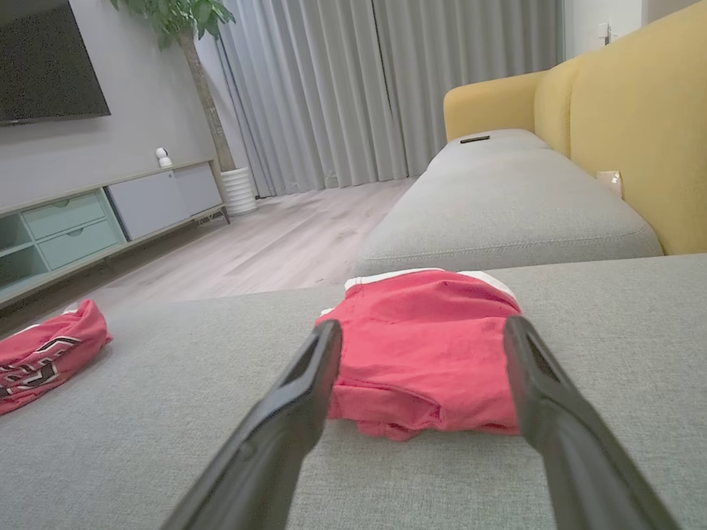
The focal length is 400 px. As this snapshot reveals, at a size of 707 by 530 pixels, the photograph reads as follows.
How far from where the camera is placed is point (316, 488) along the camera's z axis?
0.753ft

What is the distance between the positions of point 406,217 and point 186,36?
336.6cm

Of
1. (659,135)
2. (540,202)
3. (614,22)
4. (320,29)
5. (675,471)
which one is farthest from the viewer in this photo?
(320,29)

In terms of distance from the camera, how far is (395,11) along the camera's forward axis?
3.540 m

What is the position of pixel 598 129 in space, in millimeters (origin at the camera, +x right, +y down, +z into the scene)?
(682, -384, 1058)

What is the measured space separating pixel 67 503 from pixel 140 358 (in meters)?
0.186

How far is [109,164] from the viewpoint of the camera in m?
2.971

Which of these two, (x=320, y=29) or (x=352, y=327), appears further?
(x=320, y=29)

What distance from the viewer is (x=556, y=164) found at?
1.122 metres

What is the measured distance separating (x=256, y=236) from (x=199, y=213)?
0.586m

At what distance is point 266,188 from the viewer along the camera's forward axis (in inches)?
178.09

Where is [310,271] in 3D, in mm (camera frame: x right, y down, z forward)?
(-189, 30, 1857)

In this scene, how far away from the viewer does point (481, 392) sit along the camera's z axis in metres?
0.216

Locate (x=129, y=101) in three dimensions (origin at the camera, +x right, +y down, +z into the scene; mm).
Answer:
(-1570, -1156, 3174)

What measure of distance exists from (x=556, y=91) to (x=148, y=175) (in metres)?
2.379

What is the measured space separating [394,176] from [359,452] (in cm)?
395.6

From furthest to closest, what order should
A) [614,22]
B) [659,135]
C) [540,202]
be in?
[614,22] → [540,202] → [659,135]

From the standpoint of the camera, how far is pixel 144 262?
8.928 feet

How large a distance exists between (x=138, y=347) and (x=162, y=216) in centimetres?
253.1

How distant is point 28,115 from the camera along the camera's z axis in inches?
94.78

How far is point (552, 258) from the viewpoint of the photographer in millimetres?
635

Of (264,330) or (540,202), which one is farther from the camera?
(540,202)

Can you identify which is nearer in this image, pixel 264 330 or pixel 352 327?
pixel 352 327
